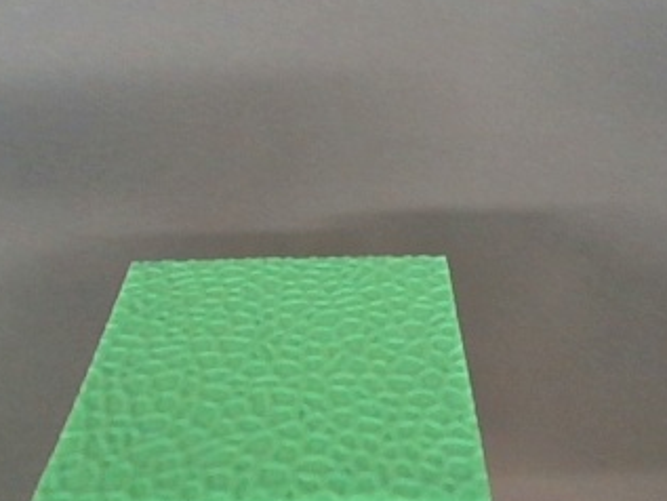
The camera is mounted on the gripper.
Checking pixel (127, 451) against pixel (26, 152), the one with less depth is pixel (127, 451).
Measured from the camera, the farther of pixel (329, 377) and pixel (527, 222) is pixel (527, 222).
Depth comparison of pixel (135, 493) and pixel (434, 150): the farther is pixel (434, 150).
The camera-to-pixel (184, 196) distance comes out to 219 mm.
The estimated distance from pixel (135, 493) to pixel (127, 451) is 8 mm.
